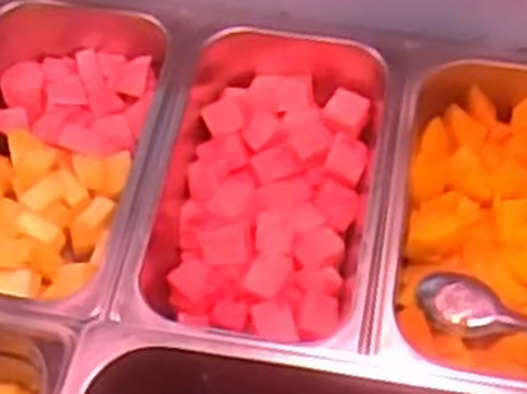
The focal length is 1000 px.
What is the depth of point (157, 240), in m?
0.68
